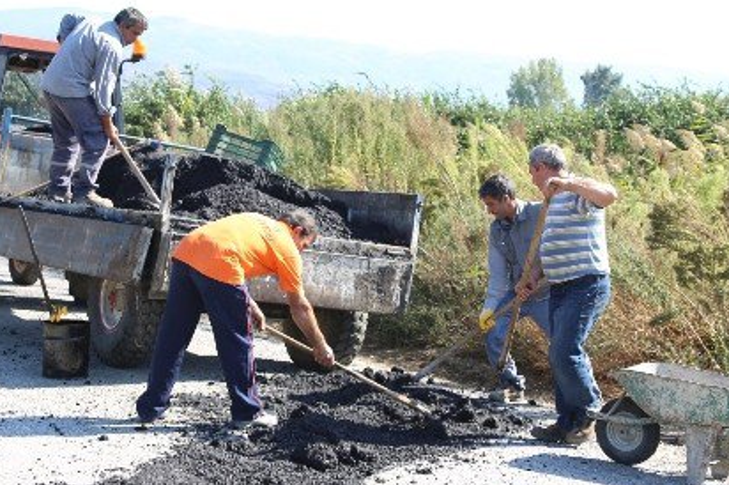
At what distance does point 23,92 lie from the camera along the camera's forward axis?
12.4 metres

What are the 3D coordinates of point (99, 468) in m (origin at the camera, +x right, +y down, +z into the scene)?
(-1.34, 1.14, 6.50)

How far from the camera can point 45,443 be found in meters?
6.95

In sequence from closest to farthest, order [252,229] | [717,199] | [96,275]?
1. [252,229]
2. [96,275]
3. [717,199]

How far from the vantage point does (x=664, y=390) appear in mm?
6729

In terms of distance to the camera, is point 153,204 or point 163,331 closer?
point 163,331

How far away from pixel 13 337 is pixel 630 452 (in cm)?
532

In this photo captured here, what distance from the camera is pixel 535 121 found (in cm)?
2242

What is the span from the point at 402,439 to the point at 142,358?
2.35 metres

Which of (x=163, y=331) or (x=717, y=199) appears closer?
(x=163, y=331)

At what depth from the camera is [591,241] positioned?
7.51 m

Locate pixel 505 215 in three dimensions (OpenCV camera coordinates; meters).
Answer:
(0.92, -0.18, 8.50)

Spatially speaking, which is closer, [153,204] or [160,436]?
[160,436]

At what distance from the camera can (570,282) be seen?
25.0ft

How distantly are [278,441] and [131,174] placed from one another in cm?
400

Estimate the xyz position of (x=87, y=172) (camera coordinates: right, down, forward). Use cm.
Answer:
(-213, -54, 991)

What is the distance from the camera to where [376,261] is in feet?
30.1

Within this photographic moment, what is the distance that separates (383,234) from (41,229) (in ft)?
8.47

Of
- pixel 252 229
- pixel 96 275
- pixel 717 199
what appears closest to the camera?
pixel 252 229

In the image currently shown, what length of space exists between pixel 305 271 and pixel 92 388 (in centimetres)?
163

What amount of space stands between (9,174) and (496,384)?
4.31 meters

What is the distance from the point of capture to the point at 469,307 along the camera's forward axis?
10.9 metres

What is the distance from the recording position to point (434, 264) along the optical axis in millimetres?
11420
